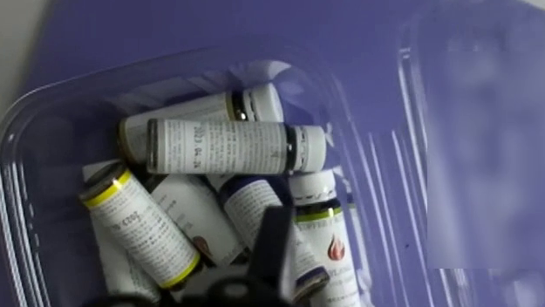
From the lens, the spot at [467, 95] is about 30.1 centimeters away.
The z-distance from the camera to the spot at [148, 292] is 32.2 centimeters.
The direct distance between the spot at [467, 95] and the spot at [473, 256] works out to 8.0 centimeters.
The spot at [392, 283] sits 32.0 centimeters from the camera.
